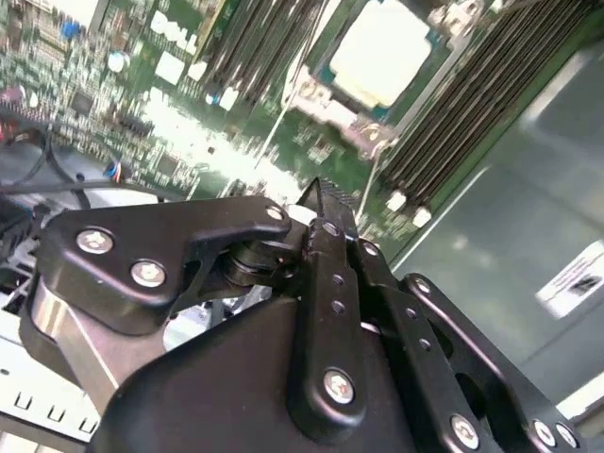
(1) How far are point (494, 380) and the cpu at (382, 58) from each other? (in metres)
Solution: Roughly 0.168 m.
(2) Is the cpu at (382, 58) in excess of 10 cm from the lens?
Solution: Yep.
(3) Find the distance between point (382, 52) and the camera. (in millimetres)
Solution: Roughly 201 mm.
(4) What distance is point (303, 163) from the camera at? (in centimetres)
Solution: Roughly 23.7 cm.
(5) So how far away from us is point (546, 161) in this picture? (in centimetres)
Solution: Roughly 18.8 cm.
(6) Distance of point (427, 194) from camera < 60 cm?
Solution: Yep.
